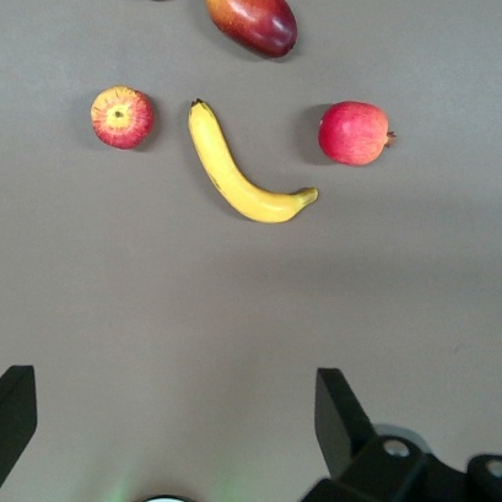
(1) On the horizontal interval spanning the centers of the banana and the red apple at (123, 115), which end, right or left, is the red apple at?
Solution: left
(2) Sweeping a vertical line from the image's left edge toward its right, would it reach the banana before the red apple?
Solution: no
